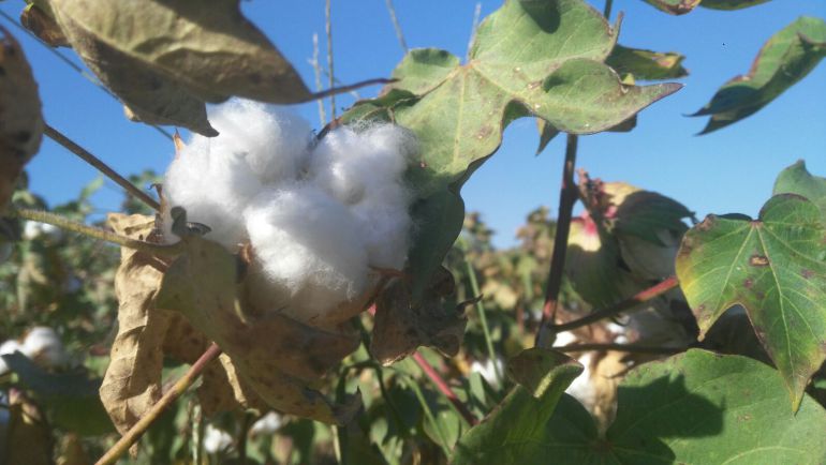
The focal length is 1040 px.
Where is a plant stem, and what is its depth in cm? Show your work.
Pixel: (559, 241)
Endpoints: (544, 346), (574, 136)
Apparent size = sqrt((574 - 544)^2 + (346 - 136)^2) = 212 px
Actual size ≈ 8.8 cm
Depth = focal length * actual size / apparent size = 1040 * 8.8 / 212 = 43.2 cm
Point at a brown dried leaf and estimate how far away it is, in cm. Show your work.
Pixel: (134, 332)
Endpoints: (126, 431), (138, 216)
Apparent size = sqrt((138 - 126)^2 + (431 - 216)^2) = 215 px
Actual size ≈ 6.9 cm
Depth = focal length * actual size / apparent size = 1040 * 6.9 / 215 = 33.4 cm
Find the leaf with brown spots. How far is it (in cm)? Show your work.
Pixel: (256, 334)
Endpoints: (173, 264), (351, 416)
Apparent size = sqrt((351 - 173)^2 + (416 - 264)^2) = 234 px
Actual size ≈ 6.3 cm
Depth = focal length * actual size / apparent size = 1040 * 6.3 / 234 = 28.0 cm
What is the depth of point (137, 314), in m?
0.335
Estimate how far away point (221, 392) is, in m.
0.367
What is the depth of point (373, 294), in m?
0.315
